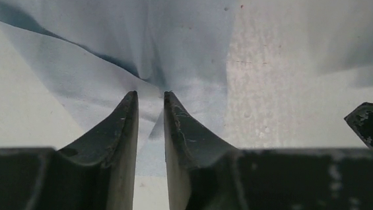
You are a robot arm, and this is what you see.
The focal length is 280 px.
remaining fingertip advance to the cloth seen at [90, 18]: 2.5 centimeters
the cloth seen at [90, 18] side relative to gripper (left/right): left
